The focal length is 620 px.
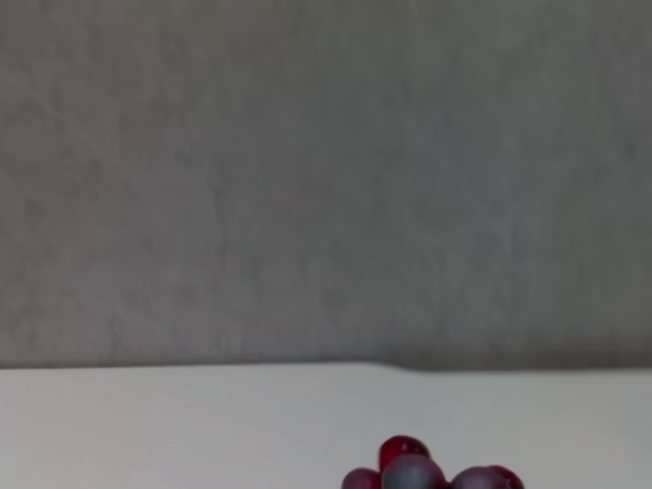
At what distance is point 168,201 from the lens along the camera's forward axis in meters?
0.472

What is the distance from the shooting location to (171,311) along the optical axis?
1.621 ft

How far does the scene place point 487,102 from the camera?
1.456 feet

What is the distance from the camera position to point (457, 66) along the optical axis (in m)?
0.435

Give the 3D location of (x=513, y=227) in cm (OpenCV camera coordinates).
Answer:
(15.0, -1.5, 47.9)

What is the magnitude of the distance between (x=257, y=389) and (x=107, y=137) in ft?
0.712

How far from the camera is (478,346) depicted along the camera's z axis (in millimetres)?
512

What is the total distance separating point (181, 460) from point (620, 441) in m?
0.277

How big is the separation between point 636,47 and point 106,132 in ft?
1.243

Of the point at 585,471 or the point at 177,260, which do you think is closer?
the point at 585,471

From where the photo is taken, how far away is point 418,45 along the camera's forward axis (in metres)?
0.432

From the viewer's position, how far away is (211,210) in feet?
1.553

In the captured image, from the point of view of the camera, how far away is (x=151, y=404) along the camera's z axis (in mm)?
439

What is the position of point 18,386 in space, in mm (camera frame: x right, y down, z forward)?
(-224, 104, 468)

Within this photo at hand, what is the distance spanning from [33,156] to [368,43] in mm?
258

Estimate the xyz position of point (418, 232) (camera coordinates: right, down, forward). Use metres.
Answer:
(0.076, -0.011, 0.479)

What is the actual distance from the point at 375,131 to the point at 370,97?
0.082 feet

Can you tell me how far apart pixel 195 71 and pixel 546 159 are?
263mm

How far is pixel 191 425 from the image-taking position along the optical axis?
1.350 ft
